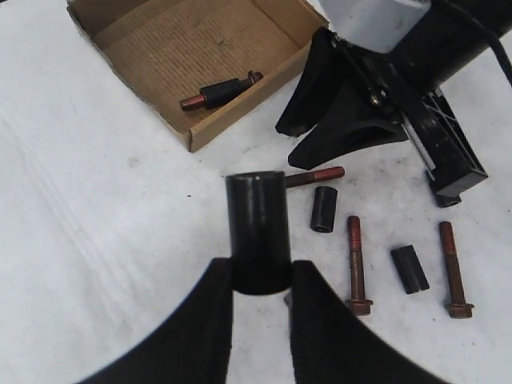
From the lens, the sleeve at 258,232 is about 10.9 cm away.
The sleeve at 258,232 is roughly 1.7 cm across.
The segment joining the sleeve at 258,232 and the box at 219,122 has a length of 20.6 cm.
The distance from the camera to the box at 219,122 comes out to 30.5 cm.
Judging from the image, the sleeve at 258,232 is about 3.4 cm long.
